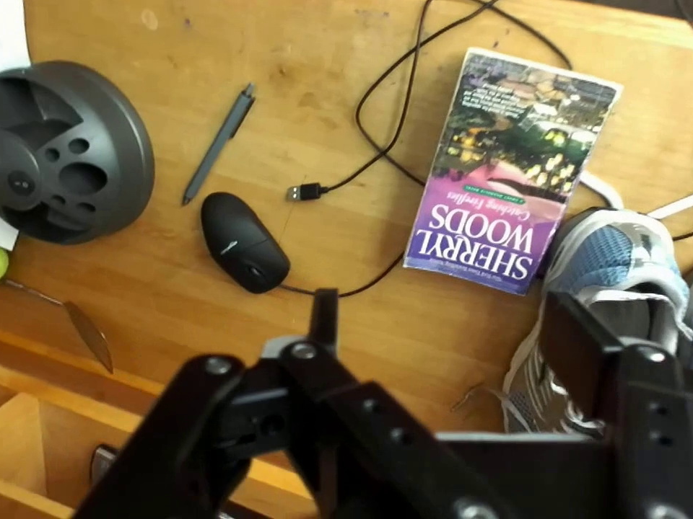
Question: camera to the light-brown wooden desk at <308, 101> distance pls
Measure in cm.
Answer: Approximately 44.9 centimetres

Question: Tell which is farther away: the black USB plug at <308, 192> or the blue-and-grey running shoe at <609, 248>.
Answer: The black USB plug

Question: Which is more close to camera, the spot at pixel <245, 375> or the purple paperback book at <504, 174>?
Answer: The spot at pixel <245, 375>

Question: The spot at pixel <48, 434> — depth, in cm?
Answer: Approximately 45.6 centimetres

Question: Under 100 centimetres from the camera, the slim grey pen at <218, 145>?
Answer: Yes

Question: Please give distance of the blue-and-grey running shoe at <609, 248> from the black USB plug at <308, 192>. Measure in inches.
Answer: Approximately 9.7 inches

